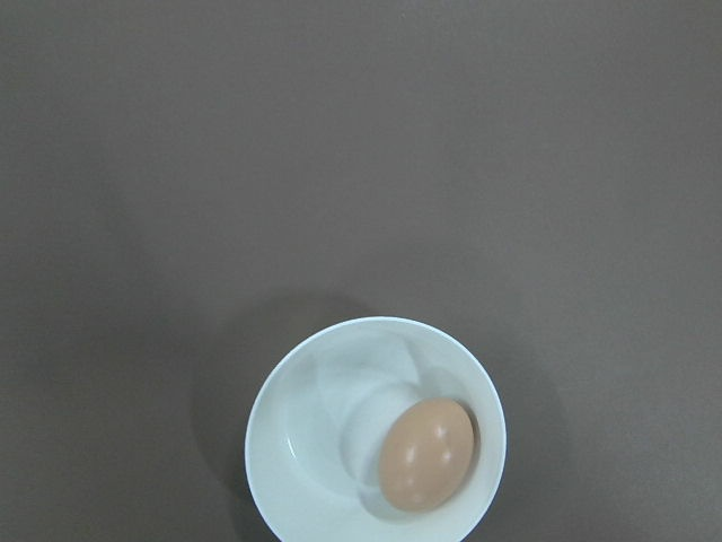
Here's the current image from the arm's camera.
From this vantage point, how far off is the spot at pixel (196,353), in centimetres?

26.5 cm.

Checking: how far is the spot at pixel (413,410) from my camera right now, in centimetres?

25.9 cm.

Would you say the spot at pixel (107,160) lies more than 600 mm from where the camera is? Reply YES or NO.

NO.

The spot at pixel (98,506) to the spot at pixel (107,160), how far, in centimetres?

17.2 cm.

